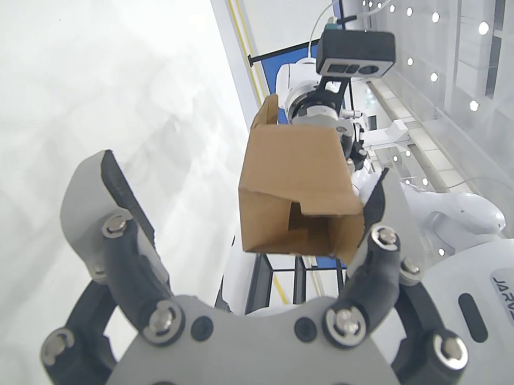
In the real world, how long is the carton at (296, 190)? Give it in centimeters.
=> roughly 11.3 centimeters
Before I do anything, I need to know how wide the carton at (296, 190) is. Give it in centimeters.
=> roughly 7.9 centimeters
